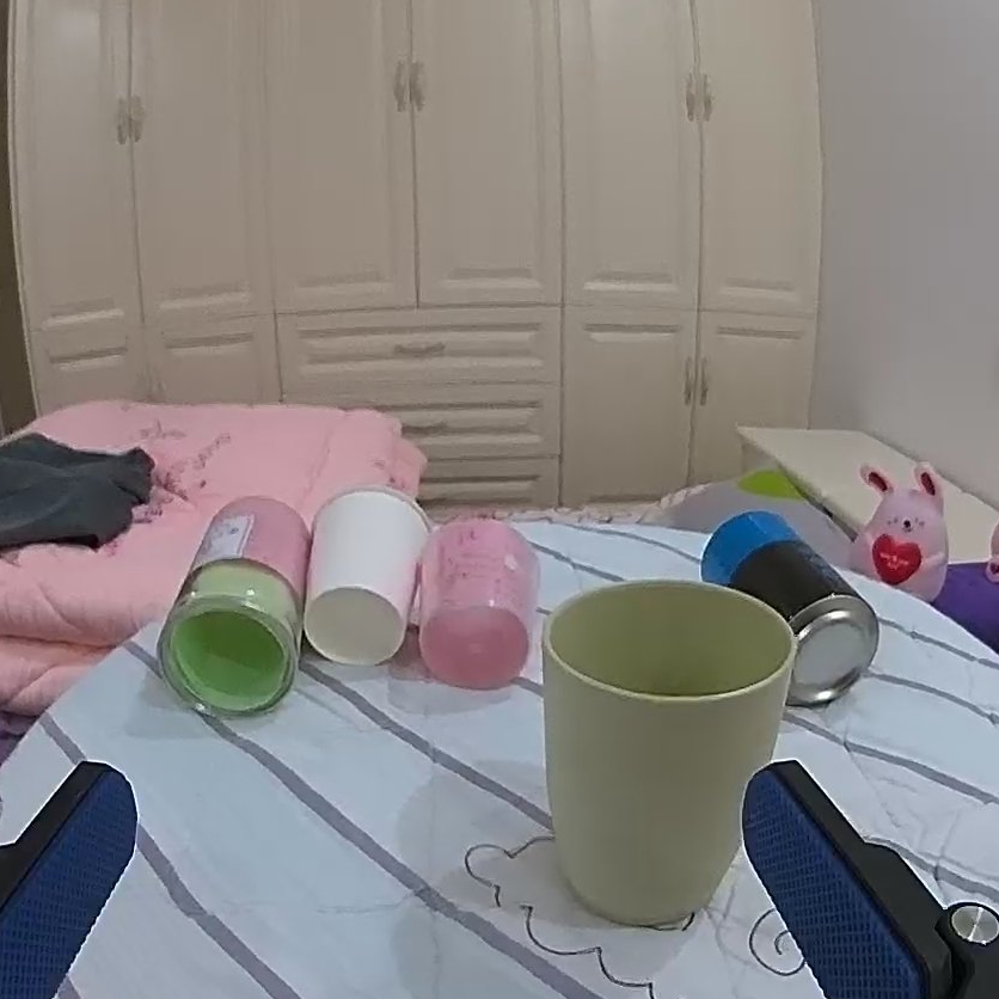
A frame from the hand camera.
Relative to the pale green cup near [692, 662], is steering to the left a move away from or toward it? Away from.
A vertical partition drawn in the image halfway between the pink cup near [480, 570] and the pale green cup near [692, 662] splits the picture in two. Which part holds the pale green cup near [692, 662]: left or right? Right.
